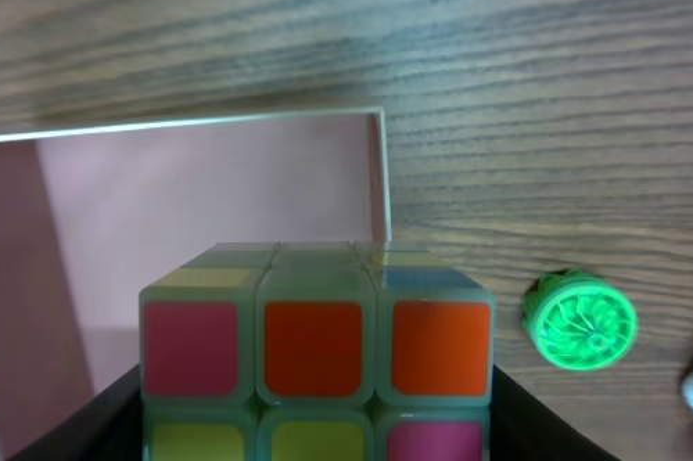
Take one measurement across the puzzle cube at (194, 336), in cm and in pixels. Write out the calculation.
Actual span ≈ 1.7 cm
Opposite edges: (142, 336), (252, 336)
Apparent span = 252 - 142 = 110 px
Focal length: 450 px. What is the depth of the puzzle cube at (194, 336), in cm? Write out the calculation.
Distance = focal length * actual span / apparent span = 450 * 1.7 / 110 = 7.0 cm
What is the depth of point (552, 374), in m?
0.269
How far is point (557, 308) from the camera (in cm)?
23.4
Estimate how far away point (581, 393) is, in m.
0.271
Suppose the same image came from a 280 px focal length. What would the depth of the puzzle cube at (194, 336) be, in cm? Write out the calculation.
Distance = focal length * actual span / apparent span = 280 * 1.7 / 110 = 4.3 cm
